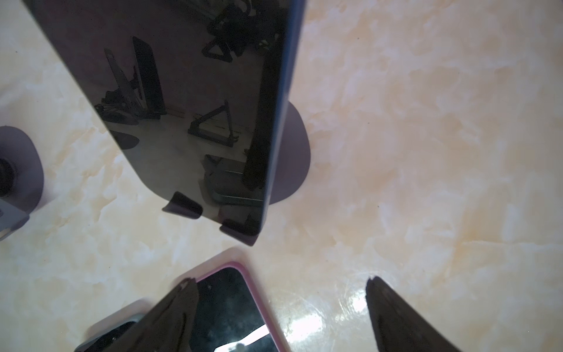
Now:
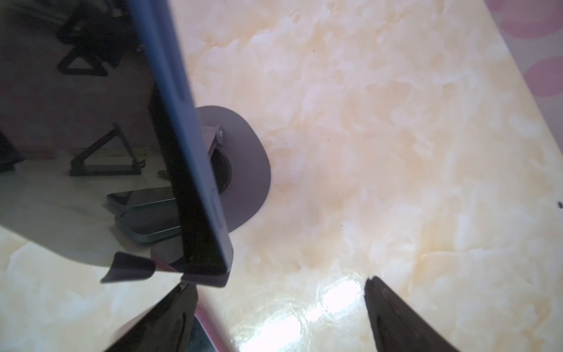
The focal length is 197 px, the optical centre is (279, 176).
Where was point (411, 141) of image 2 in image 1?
[456, 127]
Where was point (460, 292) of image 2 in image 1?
[504, 285]
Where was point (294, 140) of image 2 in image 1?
[335, 124]
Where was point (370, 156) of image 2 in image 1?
[411, 141]
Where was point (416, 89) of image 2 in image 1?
[465, 75]
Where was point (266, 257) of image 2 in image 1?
[304, 229]
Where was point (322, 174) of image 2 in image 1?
[361, 156]
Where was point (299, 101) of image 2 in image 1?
[342, 87]
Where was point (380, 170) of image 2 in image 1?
[420, 155]
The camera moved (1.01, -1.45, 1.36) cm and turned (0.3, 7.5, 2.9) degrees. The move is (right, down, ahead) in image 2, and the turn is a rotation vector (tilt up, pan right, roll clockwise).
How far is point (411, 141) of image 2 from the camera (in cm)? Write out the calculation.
In image 1: (456, 127)
Lens distortion: small
With the camera's turn undone = (456, 127) rotated by (-0.3, -7.5, -2.9) degrees = (412, 125)
Shift in y = 125 - 141 = -16 px
Pixels from centre = 125 - 176 = -51 px
Depth = (focal length * move down - pixels from centre * move ahead) / shift = (197 * (-1.45) - (-51) * 1.36) / (-16) = (-285.65 - (-69.36)) / (-16) = -216.29 / (-16) = 13.5 cm
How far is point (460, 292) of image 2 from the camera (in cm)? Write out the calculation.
In image 1: (504, 285)
Lens distortion: small, but non-square pixels can throw off triangulation
Depth by eye ~ 14.2 cm
